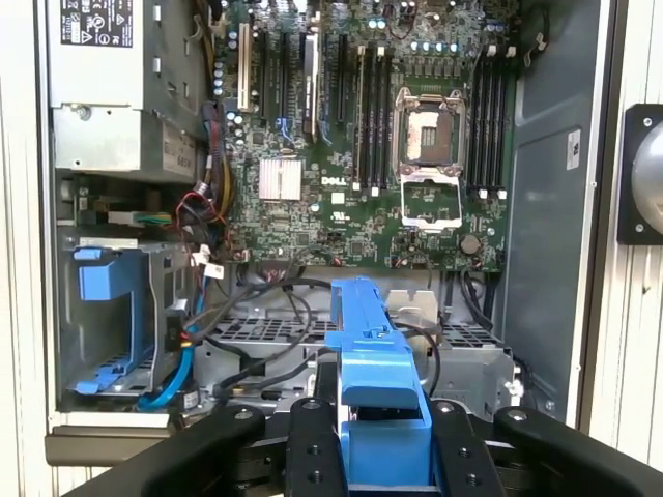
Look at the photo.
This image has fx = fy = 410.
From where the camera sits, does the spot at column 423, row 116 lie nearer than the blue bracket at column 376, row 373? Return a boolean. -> False
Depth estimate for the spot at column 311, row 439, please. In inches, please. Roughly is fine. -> 4 in
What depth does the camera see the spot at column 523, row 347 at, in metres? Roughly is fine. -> 0.41 m
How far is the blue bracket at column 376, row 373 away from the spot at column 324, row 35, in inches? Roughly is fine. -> 16 in
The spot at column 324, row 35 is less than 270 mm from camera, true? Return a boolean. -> False
